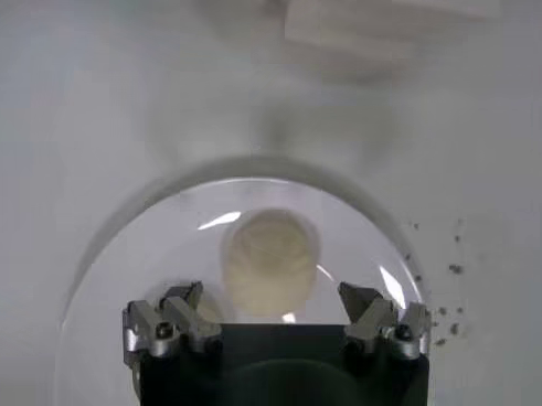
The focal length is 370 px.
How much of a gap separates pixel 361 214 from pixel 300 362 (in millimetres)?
207

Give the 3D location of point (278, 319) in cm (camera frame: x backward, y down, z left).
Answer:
(-33.1, 10.5, -0.7)

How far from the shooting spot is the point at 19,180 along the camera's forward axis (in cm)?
30.7

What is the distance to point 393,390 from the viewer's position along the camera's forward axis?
0.13 meters

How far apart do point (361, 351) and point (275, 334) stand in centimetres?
3.7

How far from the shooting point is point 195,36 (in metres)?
0.34

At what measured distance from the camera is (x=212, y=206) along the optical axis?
1.036 feet

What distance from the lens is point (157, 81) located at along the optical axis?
0.33 meters

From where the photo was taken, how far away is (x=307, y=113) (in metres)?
0.35

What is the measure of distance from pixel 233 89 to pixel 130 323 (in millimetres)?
246

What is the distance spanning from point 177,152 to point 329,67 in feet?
0.56

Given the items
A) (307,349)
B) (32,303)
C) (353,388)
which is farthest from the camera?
(32,303)

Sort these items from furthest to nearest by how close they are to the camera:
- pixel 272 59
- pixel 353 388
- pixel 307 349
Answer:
pixel 272 59 > pixel 307 349 > pixel 353 388

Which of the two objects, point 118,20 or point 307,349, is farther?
point 118,20

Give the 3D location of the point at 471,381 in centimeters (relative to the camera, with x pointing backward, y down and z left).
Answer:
(-36.2, 17.4, -19.6)

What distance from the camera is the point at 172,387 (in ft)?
0.41

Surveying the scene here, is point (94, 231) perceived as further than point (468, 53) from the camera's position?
No

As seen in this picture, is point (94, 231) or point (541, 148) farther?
point (541, 148)

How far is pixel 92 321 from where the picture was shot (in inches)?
11.62

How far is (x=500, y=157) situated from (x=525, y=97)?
0.07m

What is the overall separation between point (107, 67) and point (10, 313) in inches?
9.08

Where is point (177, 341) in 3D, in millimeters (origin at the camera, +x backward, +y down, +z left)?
(-145, 56, 38)

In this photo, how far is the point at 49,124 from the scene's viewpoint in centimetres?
31.4
